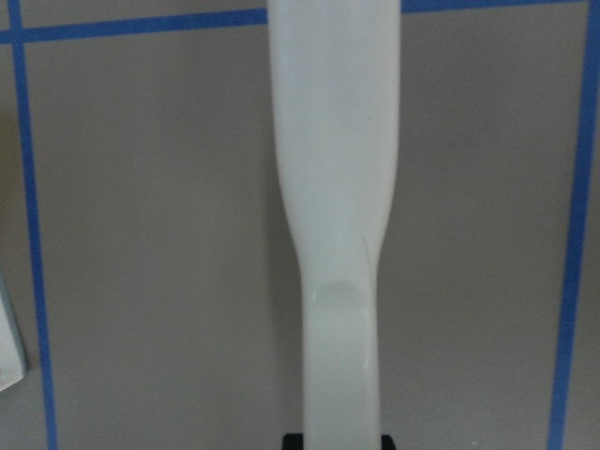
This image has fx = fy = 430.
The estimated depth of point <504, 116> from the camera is 275 mm.
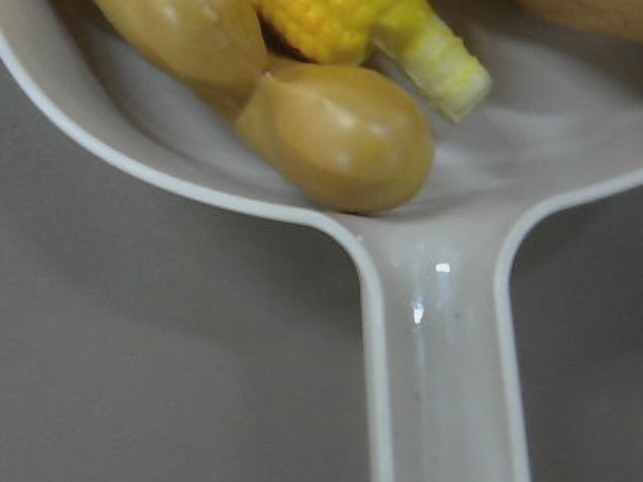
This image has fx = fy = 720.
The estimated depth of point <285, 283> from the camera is 217 mm.
